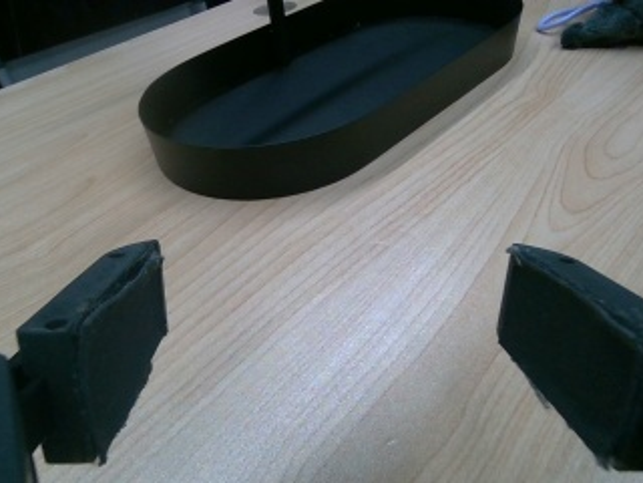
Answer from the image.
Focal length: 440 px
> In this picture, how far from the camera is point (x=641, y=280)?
Estimated at 16.7 cm.
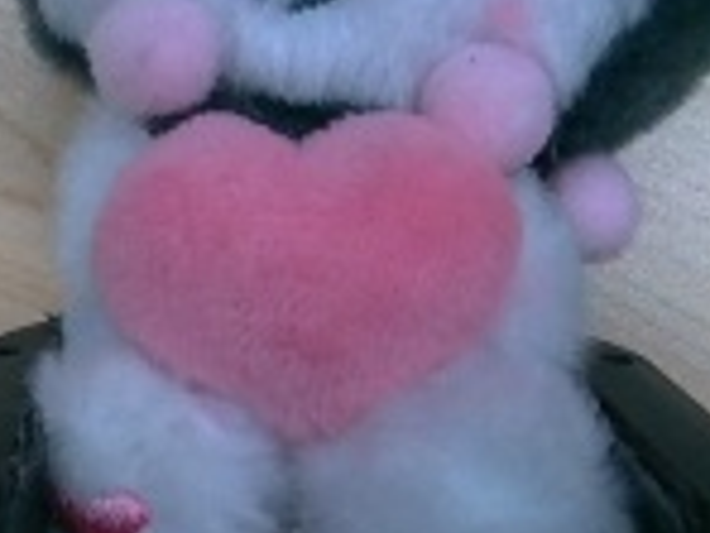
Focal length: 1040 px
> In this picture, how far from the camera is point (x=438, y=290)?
Estimated at 7.1 cm.
